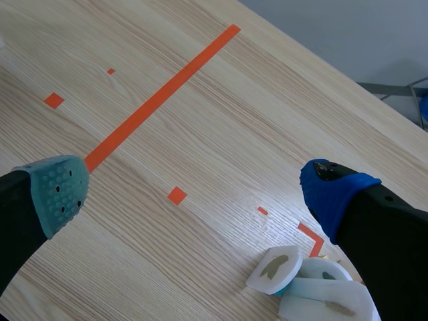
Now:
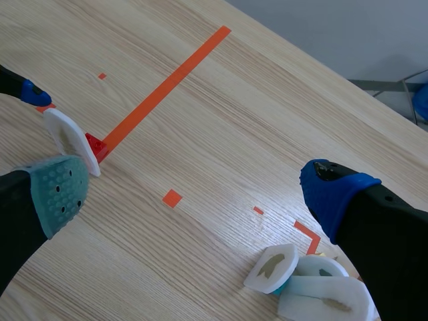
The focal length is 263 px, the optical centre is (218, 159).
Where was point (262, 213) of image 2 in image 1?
[266, 214]
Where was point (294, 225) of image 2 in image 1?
[298, 227]
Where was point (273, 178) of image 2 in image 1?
[279, 179]
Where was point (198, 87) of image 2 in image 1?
[206, 86]
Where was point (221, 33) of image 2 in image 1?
[230, 32]
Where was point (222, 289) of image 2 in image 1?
[224, 288]
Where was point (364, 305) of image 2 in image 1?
[368, 310]
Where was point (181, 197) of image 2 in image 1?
[186, 195]
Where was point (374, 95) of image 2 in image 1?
[381, 98]
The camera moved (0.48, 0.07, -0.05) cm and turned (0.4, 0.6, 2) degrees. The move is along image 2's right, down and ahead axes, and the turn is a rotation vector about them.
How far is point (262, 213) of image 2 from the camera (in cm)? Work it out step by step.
In image 1: (266, 214)
Lens distortion: small
Corrected for the turn = (266, 214) rotated by (-0.4, -0.6, -2) degrees = (265, 214)
Disparity in x = 265 - 262 = 3 px, too small to triangulate
Depth ≈ 37.4 cm
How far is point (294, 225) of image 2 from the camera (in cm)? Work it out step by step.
In image 1: (298, 227)
Lens distortion: small
Corrected for the turn = (298, 227) rotated by (-0.4, -0.6, -2) degrees = (297, 226)
Disparity in x = 297 - 294 = 3 px, too small to triangulate
Depth ≈ 37.8 cm
